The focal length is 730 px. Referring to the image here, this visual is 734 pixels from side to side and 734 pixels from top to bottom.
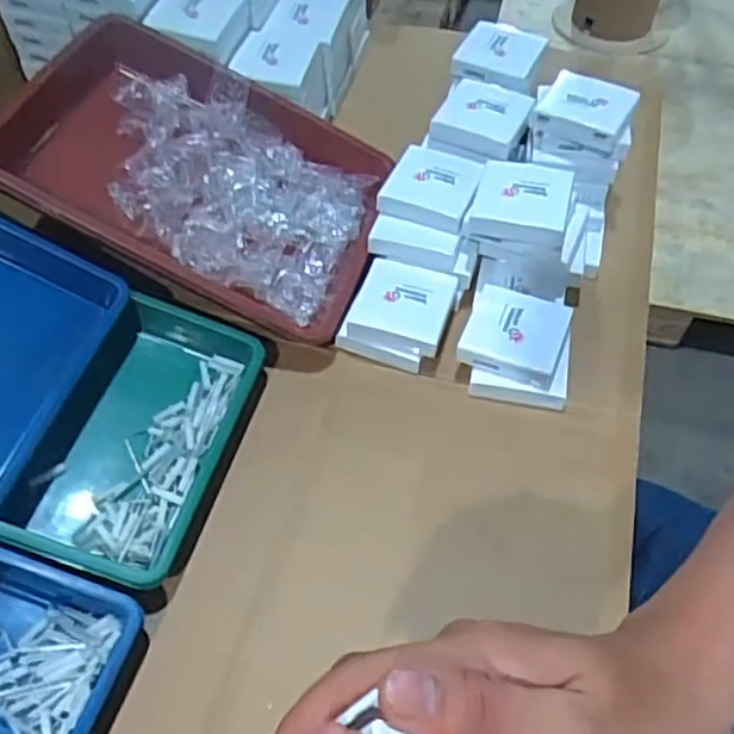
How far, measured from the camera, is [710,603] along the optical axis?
291 millimetres

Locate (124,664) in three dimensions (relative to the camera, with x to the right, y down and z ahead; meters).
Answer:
(-0.172, 0.210, 0.515)

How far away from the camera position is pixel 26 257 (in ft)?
2.072

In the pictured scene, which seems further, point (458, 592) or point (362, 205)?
point (362, 205)

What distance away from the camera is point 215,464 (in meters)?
0.608

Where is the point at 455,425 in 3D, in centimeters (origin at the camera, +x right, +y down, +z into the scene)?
(7.9, 5.2, 64.6)

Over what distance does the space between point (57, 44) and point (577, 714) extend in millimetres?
837

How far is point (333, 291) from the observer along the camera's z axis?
2.386 feet

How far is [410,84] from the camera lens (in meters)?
1.035

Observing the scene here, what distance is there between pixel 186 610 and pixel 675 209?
1.606m

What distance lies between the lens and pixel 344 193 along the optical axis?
762 millimetres

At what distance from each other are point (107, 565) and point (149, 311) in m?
0.231

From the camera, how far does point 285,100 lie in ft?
2.526

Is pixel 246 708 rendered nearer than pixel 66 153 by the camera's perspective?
Yes

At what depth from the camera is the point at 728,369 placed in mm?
1570

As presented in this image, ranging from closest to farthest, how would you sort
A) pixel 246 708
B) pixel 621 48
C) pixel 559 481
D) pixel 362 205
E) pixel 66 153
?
1. pixel 246 708
2. pixel 559 481
3. pixel 66 153
4. pixel 362 205
5. pixel 621 48

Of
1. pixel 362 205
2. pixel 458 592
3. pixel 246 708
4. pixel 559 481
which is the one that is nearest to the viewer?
pixel 246 708

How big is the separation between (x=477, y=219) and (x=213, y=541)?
361 mm

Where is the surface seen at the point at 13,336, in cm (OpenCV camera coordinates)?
(-28.7, -2.5, 59.1)

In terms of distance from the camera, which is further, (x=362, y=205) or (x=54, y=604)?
(x=362, y=205)

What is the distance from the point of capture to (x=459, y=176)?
71.8cm

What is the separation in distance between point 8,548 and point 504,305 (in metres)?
0.453

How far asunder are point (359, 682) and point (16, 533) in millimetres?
371
